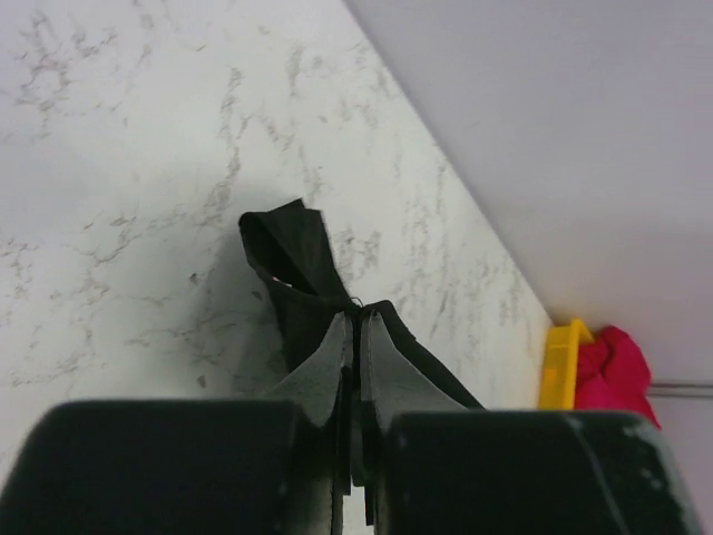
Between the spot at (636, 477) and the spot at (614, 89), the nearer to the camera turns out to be the spot at (636, 477).
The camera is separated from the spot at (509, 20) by 0.518 m.
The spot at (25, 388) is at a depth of 0.278 m.
